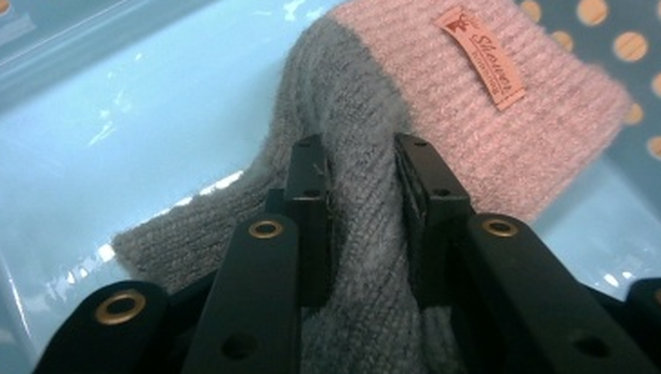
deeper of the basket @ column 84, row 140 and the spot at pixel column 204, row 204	The basket @ column 84, row 140
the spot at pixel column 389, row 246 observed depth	91 mm
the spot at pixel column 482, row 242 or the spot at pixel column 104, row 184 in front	The spot at pixel column 482, row 242
